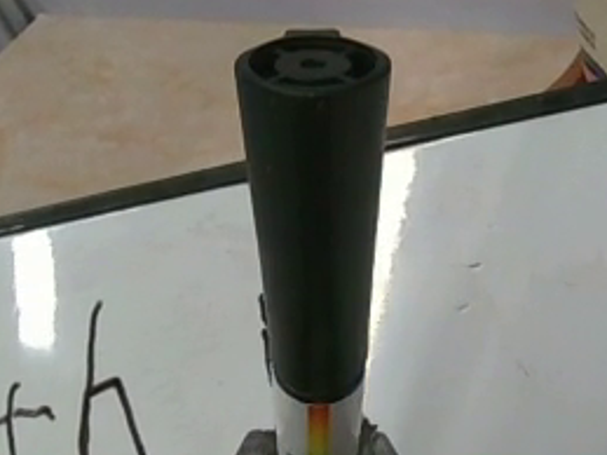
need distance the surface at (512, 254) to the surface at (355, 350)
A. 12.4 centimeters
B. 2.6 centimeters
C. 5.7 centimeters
A
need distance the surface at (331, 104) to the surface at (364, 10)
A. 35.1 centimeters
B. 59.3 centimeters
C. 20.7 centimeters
B
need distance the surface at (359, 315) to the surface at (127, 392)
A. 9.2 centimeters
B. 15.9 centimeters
B
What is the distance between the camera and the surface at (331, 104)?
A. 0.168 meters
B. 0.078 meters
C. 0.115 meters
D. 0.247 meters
B
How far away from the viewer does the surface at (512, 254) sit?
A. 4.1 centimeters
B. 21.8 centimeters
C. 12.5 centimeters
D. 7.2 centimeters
B
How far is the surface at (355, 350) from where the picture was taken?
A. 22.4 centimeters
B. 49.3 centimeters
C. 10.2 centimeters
C
